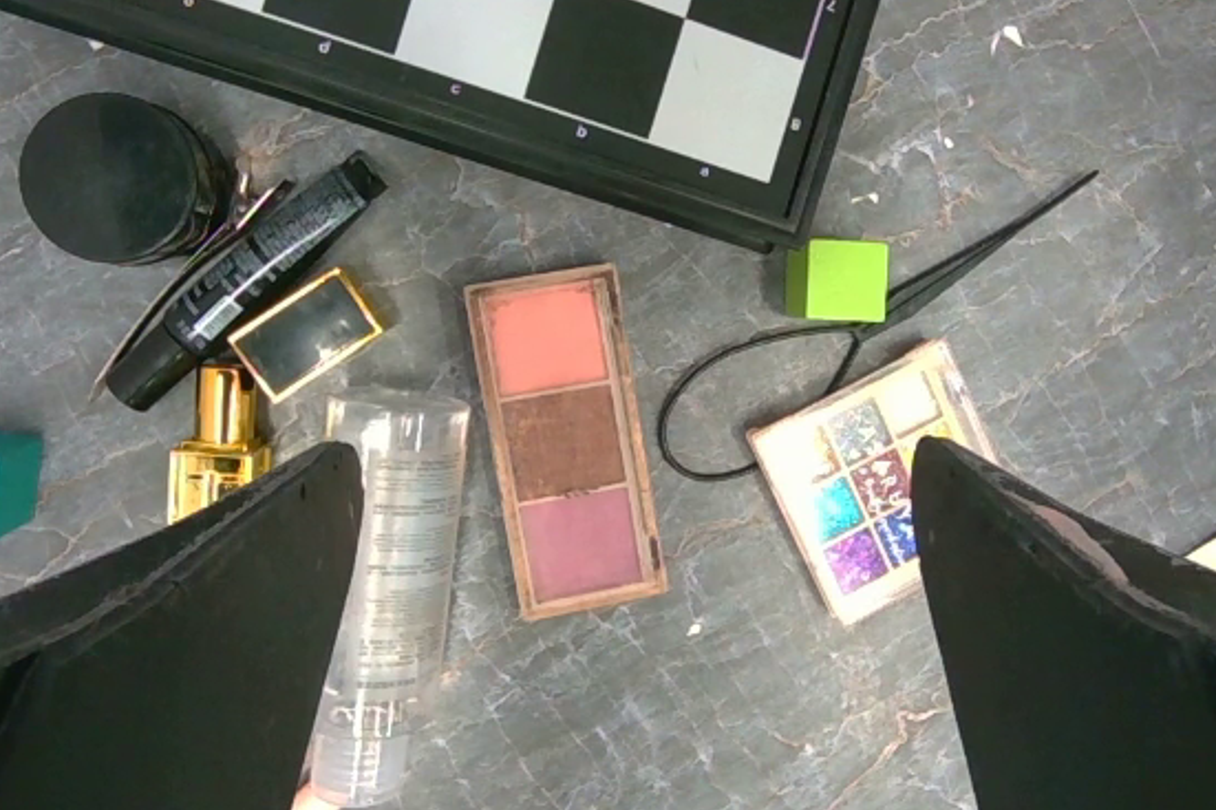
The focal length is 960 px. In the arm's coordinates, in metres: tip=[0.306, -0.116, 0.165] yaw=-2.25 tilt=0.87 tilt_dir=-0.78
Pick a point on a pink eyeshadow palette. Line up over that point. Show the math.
Pink eyeshadow palette: pixel (548, 316)
Spot straight below the gripper: (580, 393)
Error right in the image ≈ -0.010 m
Error up in the image ≈ 0.024 m
Image right, in the arm's axes = (cos(yaw), sin(yaw)) = (cos(-2.25), sin(-2.25)) = (-0.628, -0.778)
Image up, in the arm's axes = (-sin(yaw), cos(yaw)) = (0.778, -0.628)
Move = error right × image right + error up × image up = -0.010 × (-0.628, -0.778) + 0.024 × (0.778, -0.628) = (0.025, -0.007) m
Target = tip + move = (0.306, -0.116) + (0.025, -0.007) = (0.331, -0.123) m
Length of the move = √(0.025² + (-0.007)²) = 0.026 m
Lined up to begin with (within 0.02 m)? 0.026 ≥ 0.02, so no
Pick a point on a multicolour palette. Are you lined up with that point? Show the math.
Multicolour palette: pixel (839, 449)
Spot straight below the gripper: (580, 393)
Error right in the image ≈ 0.083 m
Error up in the image ≈ -0.019 m
Image right, in the arm's axes = (cos(yaw), sin(yaw)) = (cos(-2.25), sin(-2.25)) = (-0.628, -0.778)
Image up, in the arm's axes = (-sin(yaw), cos(yaw)) = (0.778, -0.628)
Move = error right × image right + error up × image up = 0.083 × (-0.628, -0.778) + (-0.019) × (0.778, -0.628) = (-0.067, -0.053) m
Target = tip + move = (0.306, -0.116) + (-0.067, -0.053) = (0.239, -0.169) m
Length of the move = √((-0.067)² + (-0.053)²) = 0.085 m
Lined up (within 0.02 m)? 0.085 ≥ 0.02, so no
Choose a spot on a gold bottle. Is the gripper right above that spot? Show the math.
Gold bottle: pixel (221, 457)
Spot straight below the gripper: (580, 393)
Error right in the image ≈ -0.103 m
Error up in the image ≈ -0.015 m
Image right, in the arm's axes = (cos(yaw), sin(yaw)) = (cos(-2.25), sin(-2.25)) = (-0.628, -0.778)
Image up, in the arm's axes = (-sin(yaw), cos(yaw)) = (0.778, -0.628)
Move = error right × image right + error up × image up = -0.103 × (-0.628, -0.778) + (-0.015) × (0.778, -0.628) = (0.053, 0.090) m
Target = tip + move = (0.306, -0.116) + (0.053, 0.090) = (0.359, -0.026) m
Length of the move = √(0.053² + 0.090²) = 0.104 m
Lined up (within 0.02 m)? 0.104 ≥ 0.02, so no
